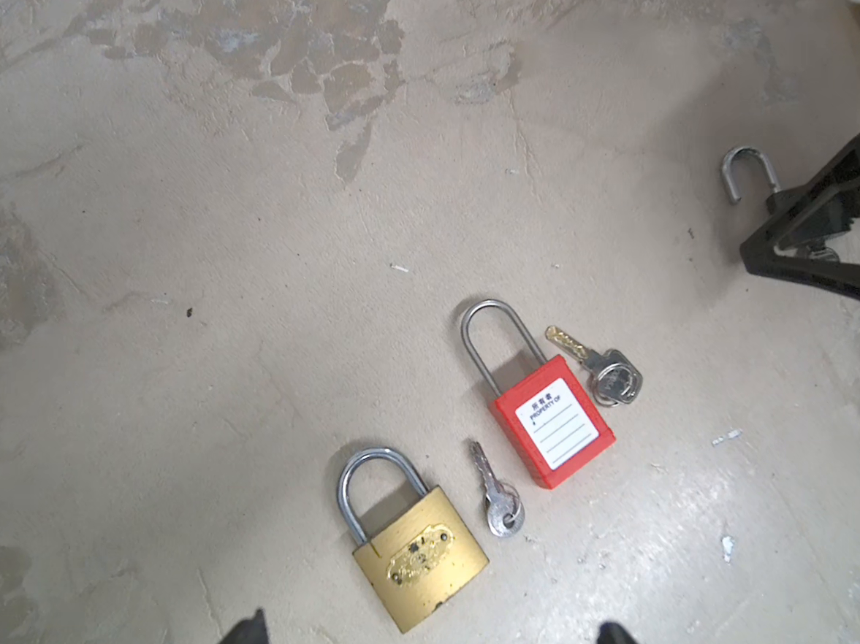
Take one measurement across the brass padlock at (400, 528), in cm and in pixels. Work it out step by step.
Actual size ≈ 4.7 cm
Opposite edges: (355, 559), (447, 498)
Size in pixels = sqrt((447 - 355)^2 + (559 - 498)^2) = 110 px
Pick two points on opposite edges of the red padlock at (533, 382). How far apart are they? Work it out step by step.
Actual size ≈ 4.0 cm
Opposite edges: (492, 409), (567, 362)
Size in pixels = sqrt((567 - 492)^2 + (409 - 362)^2) = 89 px
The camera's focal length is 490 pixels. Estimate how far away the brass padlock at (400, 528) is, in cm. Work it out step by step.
Depth = focal length * actual size / size in pixels = 490 * 4.7 / 110 = 20.9 cm
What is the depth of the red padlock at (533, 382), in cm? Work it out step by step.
Depth = focal length * actual size / size in pixels = 490 * 4.0 / 89 = 22.0 cm
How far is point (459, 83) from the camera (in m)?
0.27
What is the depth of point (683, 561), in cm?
23.5
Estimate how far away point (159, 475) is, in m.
0.23
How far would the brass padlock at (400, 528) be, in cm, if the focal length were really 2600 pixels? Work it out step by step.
Depth = focal length * actual size / size in pixels = 2600 * 4.7 / 110 = 111.1 cm
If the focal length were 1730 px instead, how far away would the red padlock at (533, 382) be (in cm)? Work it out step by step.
Depth = focal length * actual size / size in pixels = 1730 * 4.0 / 89 = 77.8 cm
